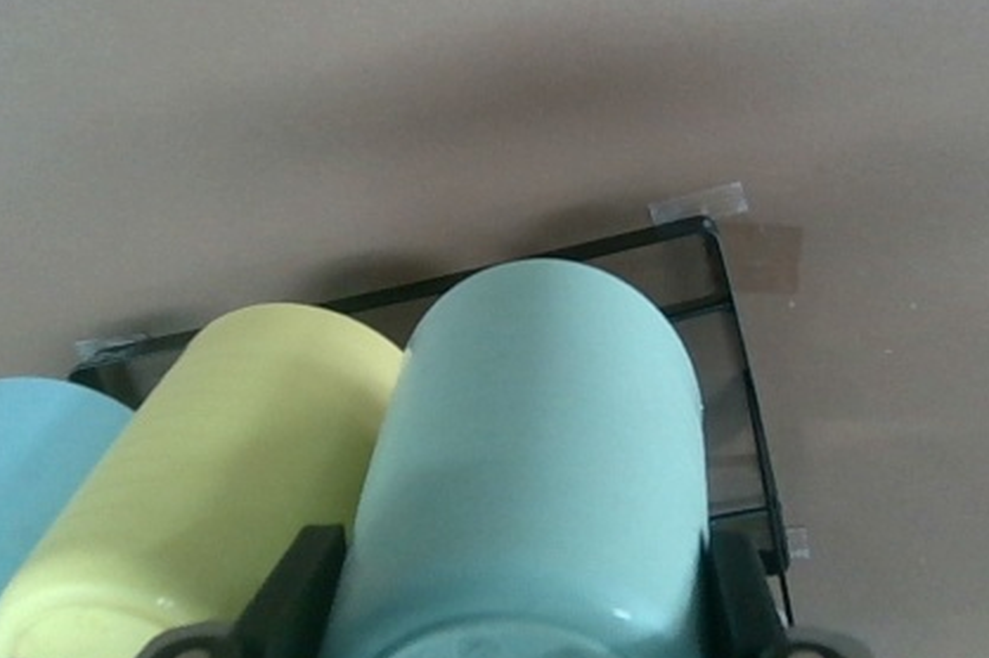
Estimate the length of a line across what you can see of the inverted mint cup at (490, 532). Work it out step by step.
Physical size ~ 5.8 cm
Endpoints: (351, 532), (708, 532)
Size in the image = 708 - 351 = 357 px
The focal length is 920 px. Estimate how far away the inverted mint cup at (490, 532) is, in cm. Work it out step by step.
Depth = focal length * physical size / size in the image = 920 * 5.8 / 357 = 14.9 cm
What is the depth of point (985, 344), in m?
0.304
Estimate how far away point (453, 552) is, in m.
0.129
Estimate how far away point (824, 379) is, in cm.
31.2
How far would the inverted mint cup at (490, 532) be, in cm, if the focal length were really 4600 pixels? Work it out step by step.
Depth = focal length * physical size / size in the image = 4600 * 5.8 / 357 = 74.7 cm
